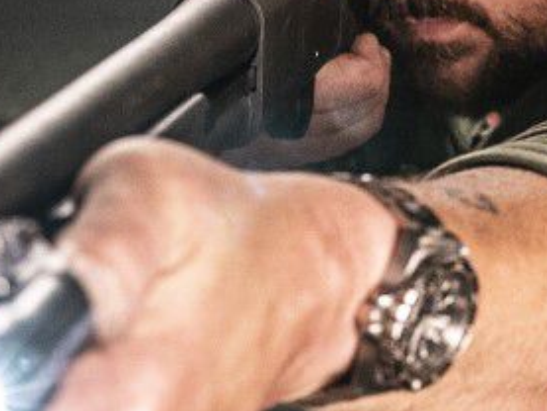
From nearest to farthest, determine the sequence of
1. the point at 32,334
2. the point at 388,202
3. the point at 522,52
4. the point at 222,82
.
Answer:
the point at 32,334 → the point at 388,202 → the point at 222,82 → the point at 522,52

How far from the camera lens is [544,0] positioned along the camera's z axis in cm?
164

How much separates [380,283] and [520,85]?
925 mm

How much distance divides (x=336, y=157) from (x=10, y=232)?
1196 millimetres

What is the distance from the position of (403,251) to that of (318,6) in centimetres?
53

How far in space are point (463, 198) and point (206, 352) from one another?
24cm

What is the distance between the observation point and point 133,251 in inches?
25.9

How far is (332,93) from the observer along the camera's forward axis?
1.60 m

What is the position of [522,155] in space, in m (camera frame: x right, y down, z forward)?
(0.13, -0.03, 0.96)

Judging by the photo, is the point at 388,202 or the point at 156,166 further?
the point at 388,202

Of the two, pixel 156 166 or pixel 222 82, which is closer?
pixel 156 166

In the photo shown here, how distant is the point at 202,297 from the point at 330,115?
0.97 meters

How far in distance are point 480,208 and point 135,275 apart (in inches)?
10.8

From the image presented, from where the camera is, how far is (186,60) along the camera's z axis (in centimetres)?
99

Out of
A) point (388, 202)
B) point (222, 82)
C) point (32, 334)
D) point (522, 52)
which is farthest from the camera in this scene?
point (522, 52)

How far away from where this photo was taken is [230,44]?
1.10m

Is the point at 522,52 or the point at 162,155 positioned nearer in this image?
the point at 162,155

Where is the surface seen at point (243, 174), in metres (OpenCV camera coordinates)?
(-0.01, -0.01, 0.74)

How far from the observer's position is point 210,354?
685mm

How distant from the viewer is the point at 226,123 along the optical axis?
1.11 m

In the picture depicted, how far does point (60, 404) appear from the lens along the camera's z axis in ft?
2.11

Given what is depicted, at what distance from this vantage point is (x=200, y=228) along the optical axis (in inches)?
26.9

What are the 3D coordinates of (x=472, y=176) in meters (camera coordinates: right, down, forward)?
(0.10, -0.01, 0.92)
